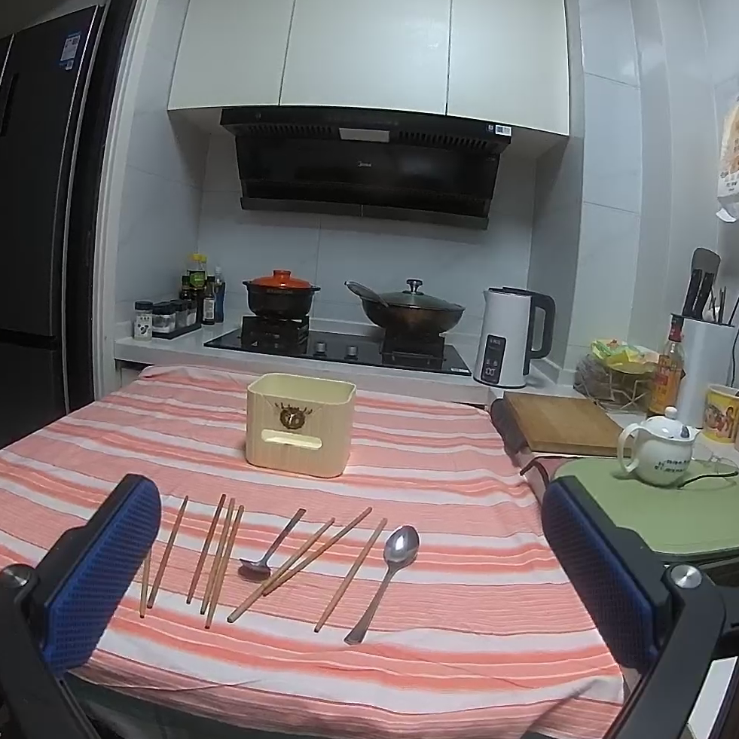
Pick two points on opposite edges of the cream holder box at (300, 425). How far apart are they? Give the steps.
True size ≈ 17.0 cm
Opposite edges: (246, 419), (352, 431)
Size in the image = √((352 − 246)² + (431 − 419)²) = 107 px
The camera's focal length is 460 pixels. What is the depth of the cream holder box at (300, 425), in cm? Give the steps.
Depth = focal length × true size / size in the image = 460 × 17.0 / 107 = 73.1 cm
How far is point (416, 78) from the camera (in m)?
1.22
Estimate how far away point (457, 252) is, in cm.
166.5
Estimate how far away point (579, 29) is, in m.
1.03
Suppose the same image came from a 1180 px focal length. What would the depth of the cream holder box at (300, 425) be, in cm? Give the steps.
Depth = focal length × true size / size in the image = 1180 × 17.0 / 107 = 187.5 cm
